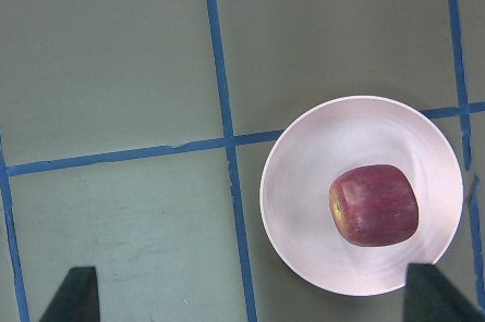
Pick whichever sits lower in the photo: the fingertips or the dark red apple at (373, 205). In the photo, the fingertips appear lower than the dark red apple at (373, 205).
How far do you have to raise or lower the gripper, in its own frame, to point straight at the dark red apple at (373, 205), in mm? Shift 63 millimeters down.
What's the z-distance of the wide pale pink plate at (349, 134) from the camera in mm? 512 millimeters from the camera.
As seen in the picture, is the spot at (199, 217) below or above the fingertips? In the picture, the spot at (199, 217) is above the fingertips.
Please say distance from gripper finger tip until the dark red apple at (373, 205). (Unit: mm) Estimated at 312 millimeters.
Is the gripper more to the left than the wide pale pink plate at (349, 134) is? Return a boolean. True
